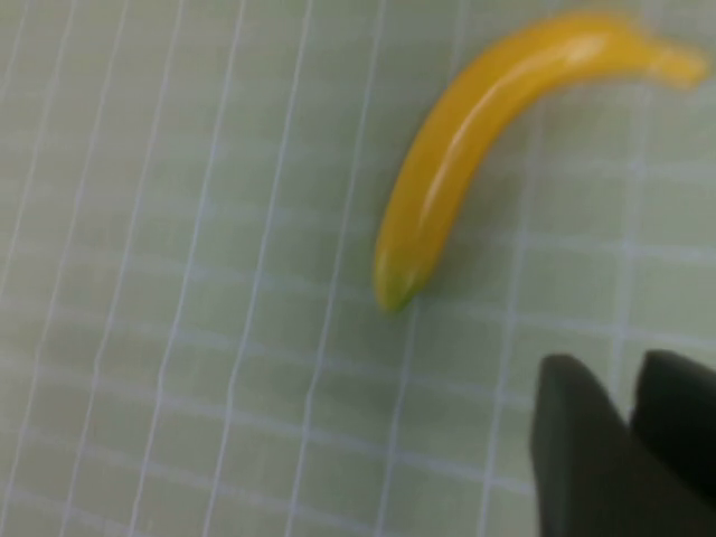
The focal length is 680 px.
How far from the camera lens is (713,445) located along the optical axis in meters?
0.10

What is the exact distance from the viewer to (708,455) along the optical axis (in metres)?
0.10
